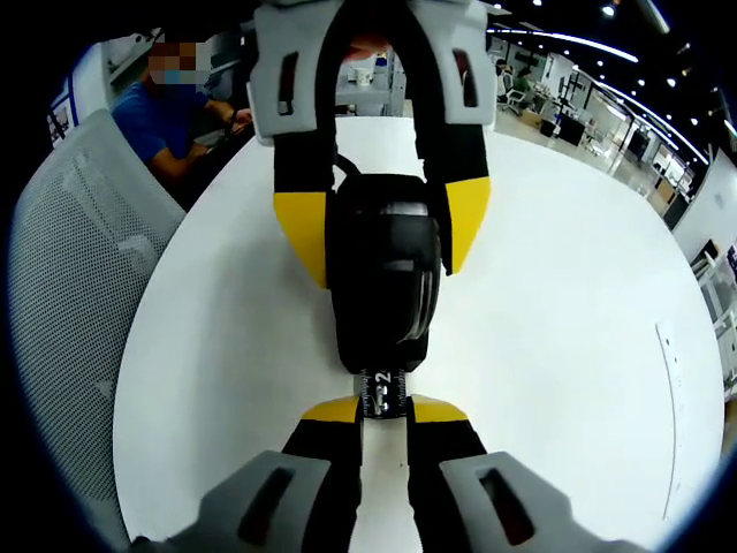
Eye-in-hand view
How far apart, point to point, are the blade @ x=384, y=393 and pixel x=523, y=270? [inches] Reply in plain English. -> My estimate is 6.1 in.
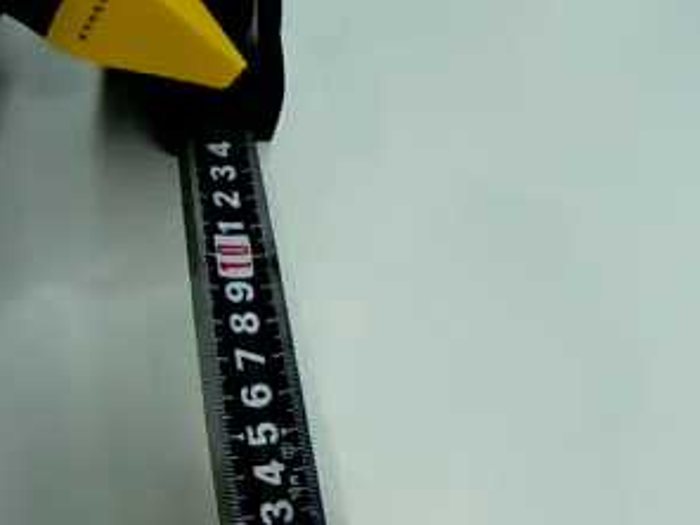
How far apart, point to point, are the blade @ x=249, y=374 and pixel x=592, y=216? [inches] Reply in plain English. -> My estimate is 5.6 in.
